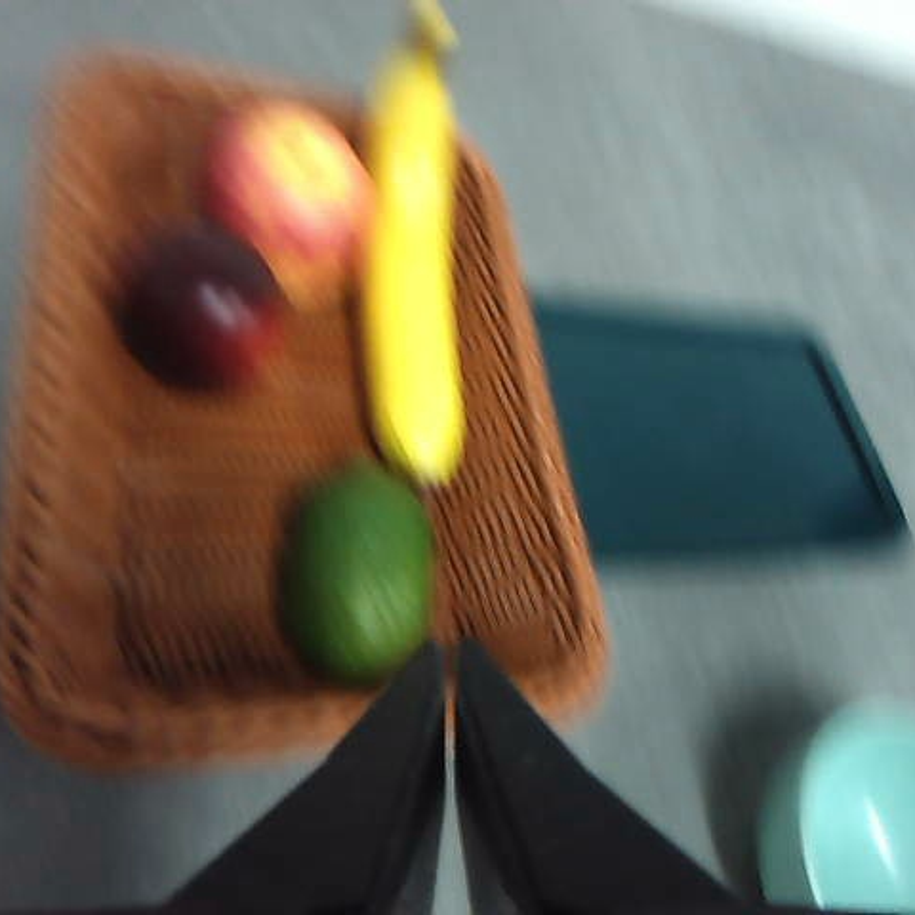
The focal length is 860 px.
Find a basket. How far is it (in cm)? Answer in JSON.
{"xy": [142, 656], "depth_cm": 30.3}
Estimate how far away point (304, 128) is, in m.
0.369
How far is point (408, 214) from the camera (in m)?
0.378
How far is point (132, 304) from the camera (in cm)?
32.7
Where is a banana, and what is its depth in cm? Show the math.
Position in the image: (412, 370)
Opposite edges: (368, 243), (450, 241)
Size in the image = sqrt((450 - 368)^2 + (243 - 241)^2) = 82 px
Actual size ≈ 3.7 cm
Distance = focal length * actual size / size in the image = 860 * 3.7 / 82 = 38.8 cm
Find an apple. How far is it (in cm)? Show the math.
Position in the image: (204, 309)
Opposite edges: (134, 275), (274, 345)
Size in the image = sqrt((274 - 134)^2 + (345 - 275)^2) = 157 px
Actual size ≈ 5.7 cm
Distance = focal length * actual size / size in the image = 860 * 5.7 / 157 = 31.2 cm
